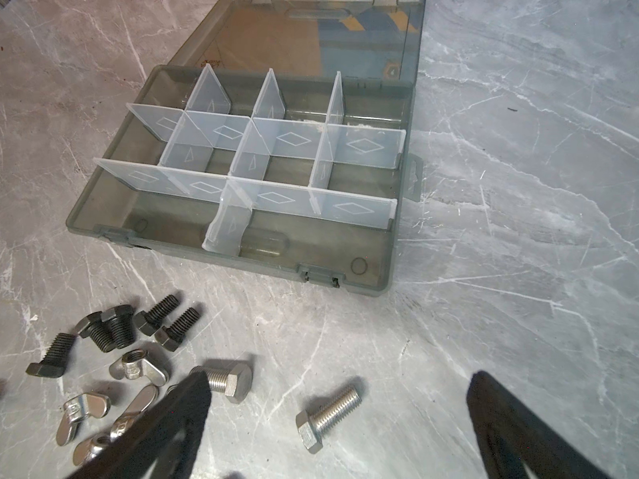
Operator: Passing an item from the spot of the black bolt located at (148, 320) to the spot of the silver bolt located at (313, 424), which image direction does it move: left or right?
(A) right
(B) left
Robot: (A) right
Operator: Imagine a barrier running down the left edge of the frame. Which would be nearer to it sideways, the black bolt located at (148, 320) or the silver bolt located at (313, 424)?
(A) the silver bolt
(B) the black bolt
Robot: (B) the black bolt
